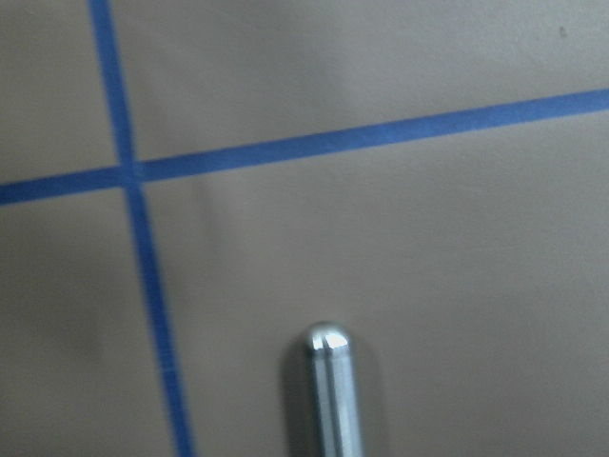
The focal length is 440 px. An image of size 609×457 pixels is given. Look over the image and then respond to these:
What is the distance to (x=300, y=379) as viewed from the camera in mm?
210

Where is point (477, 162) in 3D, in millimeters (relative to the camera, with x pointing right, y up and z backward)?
(79, 32, -204)

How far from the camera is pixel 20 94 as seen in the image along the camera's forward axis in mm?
204

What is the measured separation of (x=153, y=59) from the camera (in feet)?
0.66

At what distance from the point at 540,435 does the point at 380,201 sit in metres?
0.14

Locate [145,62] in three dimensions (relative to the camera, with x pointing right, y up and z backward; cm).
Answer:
(-7.3, 7.7, -20.2)

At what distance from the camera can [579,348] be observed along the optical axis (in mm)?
208

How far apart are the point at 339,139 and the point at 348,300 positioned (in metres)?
0.07

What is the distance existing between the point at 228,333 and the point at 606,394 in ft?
0.60

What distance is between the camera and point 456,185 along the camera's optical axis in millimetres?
204

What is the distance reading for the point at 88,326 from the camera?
0.21 m

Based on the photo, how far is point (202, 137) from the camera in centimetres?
20.4

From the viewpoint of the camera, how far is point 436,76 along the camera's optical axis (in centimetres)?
20.1

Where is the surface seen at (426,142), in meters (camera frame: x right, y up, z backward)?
(0.056, 0.041, -0.203)

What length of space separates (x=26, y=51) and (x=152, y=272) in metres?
0.12

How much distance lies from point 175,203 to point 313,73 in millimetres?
87

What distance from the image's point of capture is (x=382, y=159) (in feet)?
0.67

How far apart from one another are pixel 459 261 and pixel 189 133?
13.8cm
